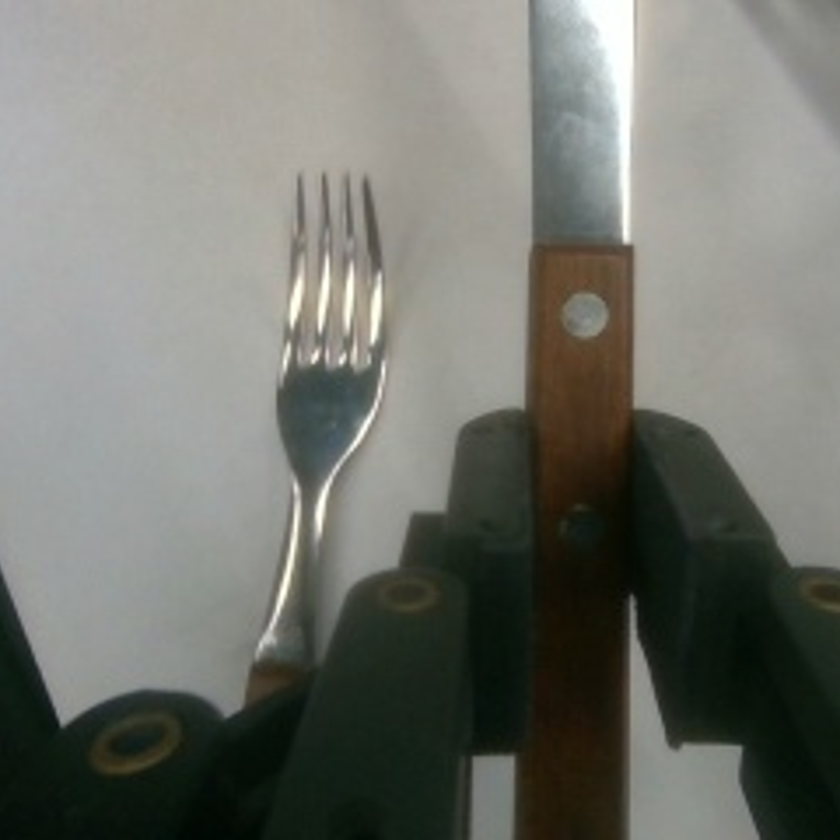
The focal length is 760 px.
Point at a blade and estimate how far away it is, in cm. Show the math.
Position in the image: (579, 78)
Opposite edges: (533, 120), (628, 120)
Span in pixels = 628 - 533 = 95 px
Real span ≈ 1.1 cm
Distance from the camera = focal length * real span / span in pixels = 760 * 1.1 / 95 = 8.8 cm
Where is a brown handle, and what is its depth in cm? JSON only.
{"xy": [579, 358], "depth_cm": 8.5}
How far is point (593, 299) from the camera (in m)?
0.08
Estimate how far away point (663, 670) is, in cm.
7.7
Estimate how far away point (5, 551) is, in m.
0.17
